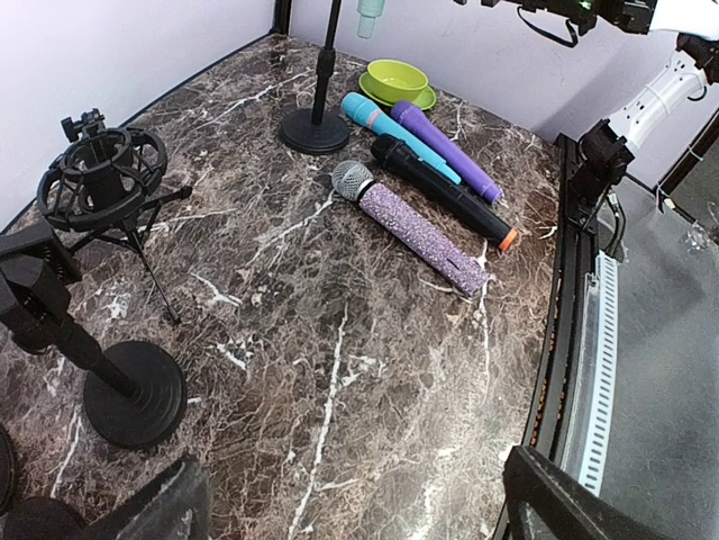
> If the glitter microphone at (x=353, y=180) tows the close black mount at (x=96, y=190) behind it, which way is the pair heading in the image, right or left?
right
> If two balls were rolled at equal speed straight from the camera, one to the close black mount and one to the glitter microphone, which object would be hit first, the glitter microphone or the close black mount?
the close black mount
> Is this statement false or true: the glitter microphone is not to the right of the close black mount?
false
